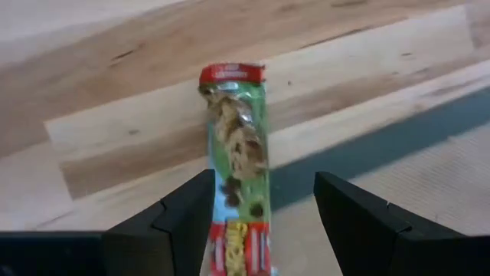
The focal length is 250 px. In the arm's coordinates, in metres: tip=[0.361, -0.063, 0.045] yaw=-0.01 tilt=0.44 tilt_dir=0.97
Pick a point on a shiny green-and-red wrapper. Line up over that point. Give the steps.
Shiny green-and-red wrapper: pixel (239, 172)
Where the gripper would land: (248, 174)
Offset right in the picture: about -0.005 m
Offset up in the picture: about 0.000 m
Picture right, in the arm's axes = (cos(yaw), sin(yaw)) = (cos(-0.01), sin(-0.01)) = (1.000, -0.010)
Picture up, in the arm's axes = (-sin(yaw), cos(yaw)) = (0.010, 1.000)
Move = offset right * picture right + offset up * picture up = -0.005 * (1.000, -0.010) + 0.000 * (0.010, 1.000) = (-0.005, 0.000) m
Goal = tip + move = (0.361, -0.063) + (-0.005, 0.000) = (0.356, -0.063) m
Distance to move = sqrt((-0.005)^2 + 0.000^2) = 0.005 m
Lined up before the move (within 0.02 m)? 0.005 < 0.02, so yes
